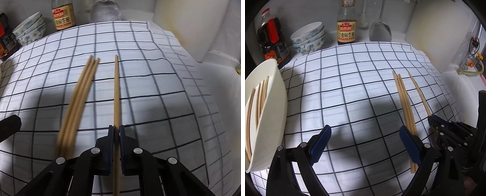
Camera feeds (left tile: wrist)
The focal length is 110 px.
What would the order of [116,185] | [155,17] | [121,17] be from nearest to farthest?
[116,185] < [121,17] < [155,17]

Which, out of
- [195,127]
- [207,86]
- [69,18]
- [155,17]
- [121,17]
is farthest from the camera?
[155,17]

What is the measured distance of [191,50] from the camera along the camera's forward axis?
22.8 centimetres

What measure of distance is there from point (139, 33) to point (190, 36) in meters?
0.14

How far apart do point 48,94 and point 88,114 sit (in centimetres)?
8.1

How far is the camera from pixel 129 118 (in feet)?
0.45

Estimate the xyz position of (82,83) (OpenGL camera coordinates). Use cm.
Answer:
(-5.8, 2.2, -16.1)

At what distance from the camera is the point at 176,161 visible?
61mm

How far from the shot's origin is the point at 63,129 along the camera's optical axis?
121 mm

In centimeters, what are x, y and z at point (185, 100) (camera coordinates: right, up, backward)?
(10.1, -0.3, -15.2)

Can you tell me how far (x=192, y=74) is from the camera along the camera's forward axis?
0.19 metres

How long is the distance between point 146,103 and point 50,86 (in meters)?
0.16

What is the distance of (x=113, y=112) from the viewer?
14.1 cm

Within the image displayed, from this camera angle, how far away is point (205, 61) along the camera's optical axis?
22.5cm

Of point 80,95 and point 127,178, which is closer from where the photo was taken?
point 127,178

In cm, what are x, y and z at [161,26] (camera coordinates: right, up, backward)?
(14.9, 26.2, -32.1)

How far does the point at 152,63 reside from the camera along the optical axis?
0.631 ft

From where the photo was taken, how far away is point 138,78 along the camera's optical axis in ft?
0.57

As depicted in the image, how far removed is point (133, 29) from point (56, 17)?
0.23 meters

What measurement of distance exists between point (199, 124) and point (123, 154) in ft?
0.42

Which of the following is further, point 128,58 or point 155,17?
point 155,17

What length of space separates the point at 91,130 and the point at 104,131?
0.01 m

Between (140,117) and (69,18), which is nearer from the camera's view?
(140,117)
